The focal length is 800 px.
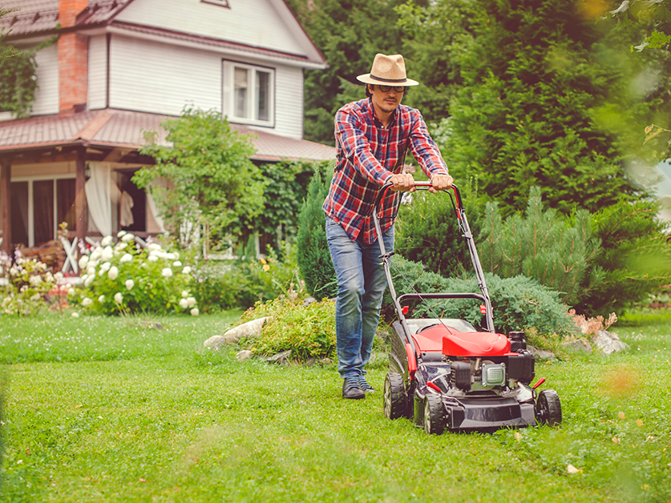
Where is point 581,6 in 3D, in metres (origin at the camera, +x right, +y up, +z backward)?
(0.65, 0.65, -2.12)

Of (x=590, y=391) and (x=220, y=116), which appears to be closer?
(x=590, y=391)

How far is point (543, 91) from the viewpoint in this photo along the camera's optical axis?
9467 millimetres

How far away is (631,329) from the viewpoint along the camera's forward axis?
8.83 metres

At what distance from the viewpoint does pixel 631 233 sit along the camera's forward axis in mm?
7993

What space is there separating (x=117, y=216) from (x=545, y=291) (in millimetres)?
13214

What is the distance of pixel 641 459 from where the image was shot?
9.73 ft

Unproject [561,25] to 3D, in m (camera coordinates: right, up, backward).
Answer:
(2.69, 2.69, -9.49)

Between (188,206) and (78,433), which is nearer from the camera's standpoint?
(78,433)

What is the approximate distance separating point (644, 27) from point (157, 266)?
24.2ft

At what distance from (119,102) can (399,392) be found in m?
15.2

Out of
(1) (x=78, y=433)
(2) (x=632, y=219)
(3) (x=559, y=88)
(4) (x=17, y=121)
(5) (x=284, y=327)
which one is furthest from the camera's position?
(4) (x=17, y=121)

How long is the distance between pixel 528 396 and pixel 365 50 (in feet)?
81.0

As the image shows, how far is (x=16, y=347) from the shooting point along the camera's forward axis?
22.8 feet

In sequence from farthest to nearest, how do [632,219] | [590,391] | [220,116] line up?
1. [220,116]
2. [632,219]
3. [590,391]

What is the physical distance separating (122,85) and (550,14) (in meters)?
11.0

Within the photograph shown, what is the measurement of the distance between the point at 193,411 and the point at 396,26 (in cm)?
2421

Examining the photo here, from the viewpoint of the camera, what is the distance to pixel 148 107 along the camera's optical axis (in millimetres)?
18233

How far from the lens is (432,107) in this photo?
22472 mm

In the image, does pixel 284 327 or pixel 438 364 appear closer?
pixel 438 364

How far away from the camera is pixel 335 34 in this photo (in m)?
28.2

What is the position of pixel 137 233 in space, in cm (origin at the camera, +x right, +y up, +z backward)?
(-395, 36, -1603)

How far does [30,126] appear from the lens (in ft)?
56.8
